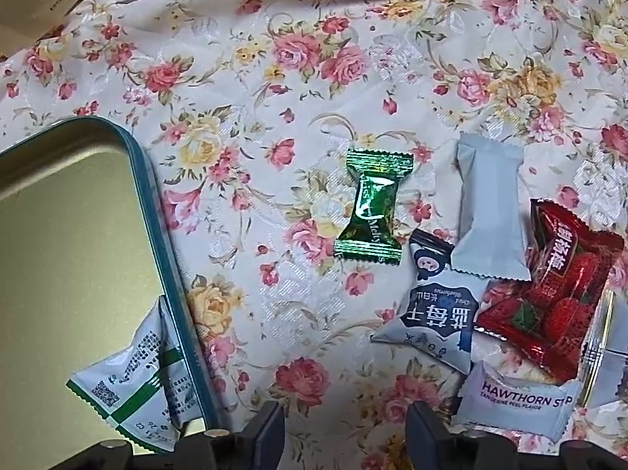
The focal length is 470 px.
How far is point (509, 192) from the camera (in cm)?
22.5
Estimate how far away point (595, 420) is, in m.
0.236
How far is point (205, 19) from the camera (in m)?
0.243
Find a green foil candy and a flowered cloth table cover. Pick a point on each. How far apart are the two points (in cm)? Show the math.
Green foil candy: at (367, 239), depth ≈ 23.5 cm
Flowered cloth table cover: at (248, 85), depth ≈ 24.9 cm
Difference across the image ≈ 11.5 cm
Depth difference = 24.9 - 23.5 = 1.4 cm
Total distance = sqrt(difference across the image^2 + depth difference^2) = sqrt(11.5^2 + 1.4^2) = 11.6 cm
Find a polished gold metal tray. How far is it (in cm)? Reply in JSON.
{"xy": [30, 262], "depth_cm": 23.4}
